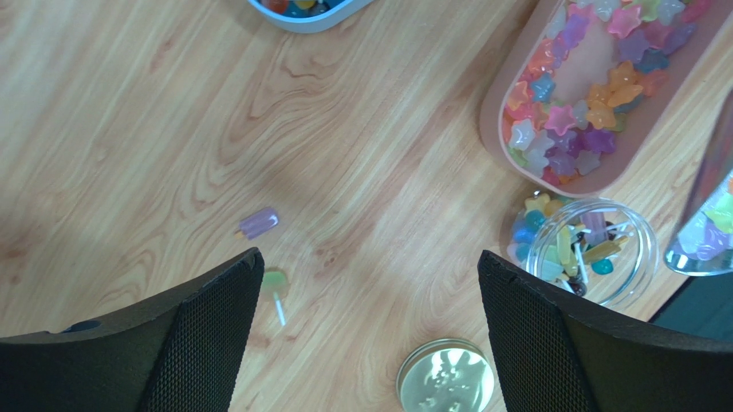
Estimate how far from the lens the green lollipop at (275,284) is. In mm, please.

284 mm.

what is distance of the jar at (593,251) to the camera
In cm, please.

27 cm.

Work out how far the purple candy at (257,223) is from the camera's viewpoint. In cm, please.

27 cm.

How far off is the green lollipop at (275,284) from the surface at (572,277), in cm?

22 cm.

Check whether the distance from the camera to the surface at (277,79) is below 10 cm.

No.

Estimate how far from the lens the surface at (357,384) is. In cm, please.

32 cm.

